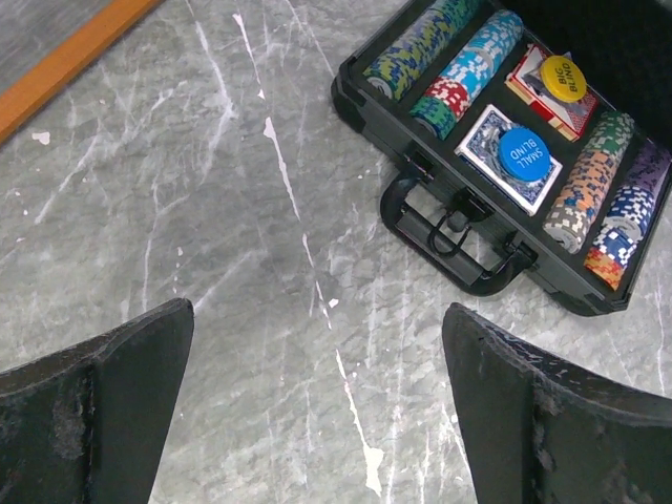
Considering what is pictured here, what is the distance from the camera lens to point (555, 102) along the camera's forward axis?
44.2cm

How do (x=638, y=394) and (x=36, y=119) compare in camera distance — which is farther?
(x=36, y=119)

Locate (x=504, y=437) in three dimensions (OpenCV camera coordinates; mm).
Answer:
(36, 39, 95)

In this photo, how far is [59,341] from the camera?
0.308 m

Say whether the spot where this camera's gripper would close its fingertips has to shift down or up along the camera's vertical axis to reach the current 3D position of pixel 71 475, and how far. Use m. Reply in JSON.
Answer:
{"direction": "down", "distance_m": 0.022}

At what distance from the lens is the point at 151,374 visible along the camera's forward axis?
0.115 meters

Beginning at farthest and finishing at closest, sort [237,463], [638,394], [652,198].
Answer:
[652,198], [237,463], [638,394]

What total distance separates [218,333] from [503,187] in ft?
0.876

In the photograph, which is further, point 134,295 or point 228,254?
point 228,254

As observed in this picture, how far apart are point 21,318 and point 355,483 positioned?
266 mm

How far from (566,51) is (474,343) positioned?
470mm

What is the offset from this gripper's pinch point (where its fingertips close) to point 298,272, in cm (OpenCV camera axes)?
(-2.4, -0.1, 22.7)

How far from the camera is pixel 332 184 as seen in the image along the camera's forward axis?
40.9 cm

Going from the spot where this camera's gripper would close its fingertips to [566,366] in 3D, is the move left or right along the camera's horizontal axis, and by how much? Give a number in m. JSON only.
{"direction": "right", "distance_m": 0.054}

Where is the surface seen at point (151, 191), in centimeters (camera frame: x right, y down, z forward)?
(-14.6, -4.8, 35.7)

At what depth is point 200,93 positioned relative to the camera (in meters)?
0.394

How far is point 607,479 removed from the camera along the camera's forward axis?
6.1 cm

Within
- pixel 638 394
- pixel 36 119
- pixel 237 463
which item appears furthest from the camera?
pixel 36 119

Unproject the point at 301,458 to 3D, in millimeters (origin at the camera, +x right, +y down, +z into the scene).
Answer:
(-25, 153, 335)

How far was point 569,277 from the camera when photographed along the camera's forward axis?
1.319 ft

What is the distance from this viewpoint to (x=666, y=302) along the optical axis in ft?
1.625

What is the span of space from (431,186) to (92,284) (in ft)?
0.957

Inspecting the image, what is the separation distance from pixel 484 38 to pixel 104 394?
0.451 m

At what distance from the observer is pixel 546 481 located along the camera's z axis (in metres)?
0.077

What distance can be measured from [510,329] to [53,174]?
40.8 centimetres

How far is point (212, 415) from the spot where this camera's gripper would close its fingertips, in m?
0.218

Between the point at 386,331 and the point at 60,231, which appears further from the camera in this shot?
the point at 386,331
